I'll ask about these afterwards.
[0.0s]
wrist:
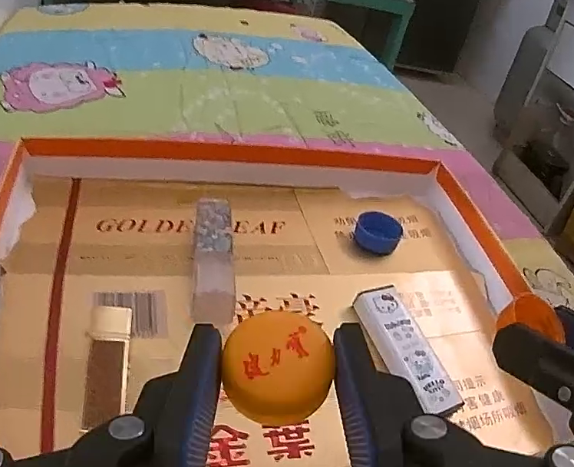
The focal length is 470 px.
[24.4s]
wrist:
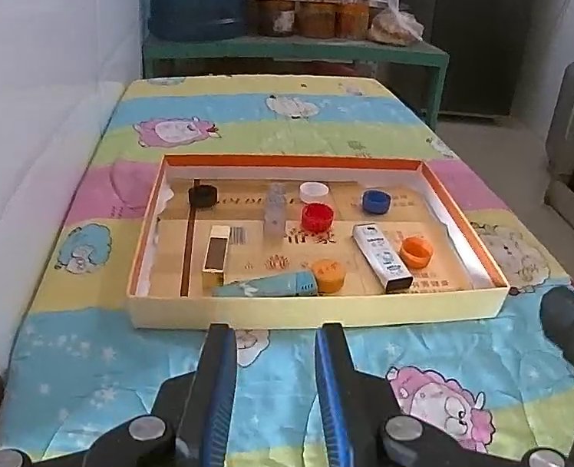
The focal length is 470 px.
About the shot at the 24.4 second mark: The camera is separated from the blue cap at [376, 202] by 499 millimeters.
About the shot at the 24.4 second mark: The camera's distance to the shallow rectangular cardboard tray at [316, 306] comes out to 336 millimeters.
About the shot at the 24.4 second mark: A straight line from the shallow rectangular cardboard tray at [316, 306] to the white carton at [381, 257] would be 99 millimeters long.
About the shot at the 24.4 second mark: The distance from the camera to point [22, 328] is 322 millimeters.
